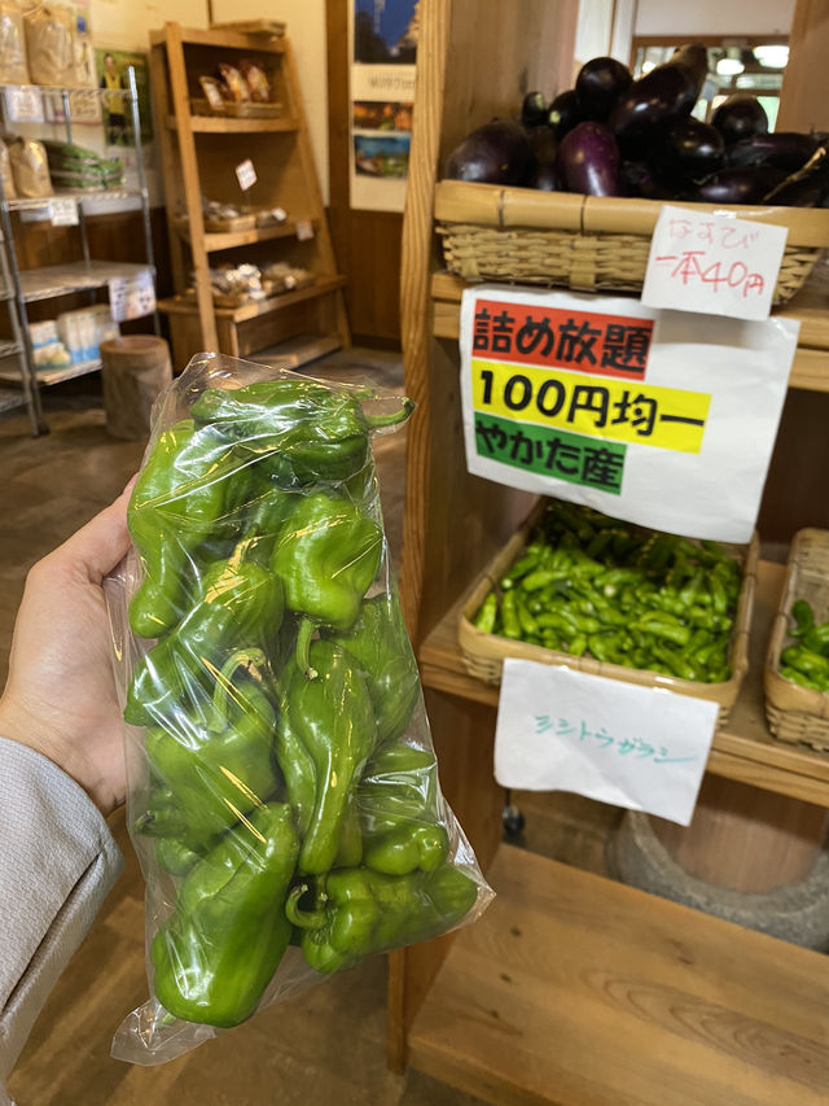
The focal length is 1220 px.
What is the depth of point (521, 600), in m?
1.322
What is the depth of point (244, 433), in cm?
88.1
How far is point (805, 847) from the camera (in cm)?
156.2
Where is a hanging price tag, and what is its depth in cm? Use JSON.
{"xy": [601, 738], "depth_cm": 121.5}
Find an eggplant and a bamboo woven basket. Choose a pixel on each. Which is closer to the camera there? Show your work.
Eggplant: at (773, 151), depth: about 108.3 cm
Bamboo woven basket: at (501, 648), depth: about 121.7 cm
Compare the depths: 108.3 < 121.7
Closer to the camera: eggplant
